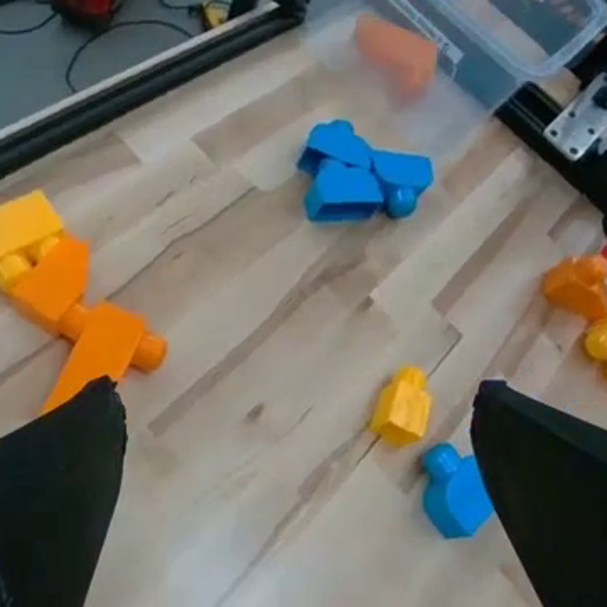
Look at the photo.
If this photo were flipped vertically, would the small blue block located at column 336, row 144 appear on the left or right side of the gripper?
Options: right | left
right

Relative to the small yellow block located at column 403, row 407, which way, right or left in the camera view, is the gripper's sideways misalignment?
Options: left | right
left

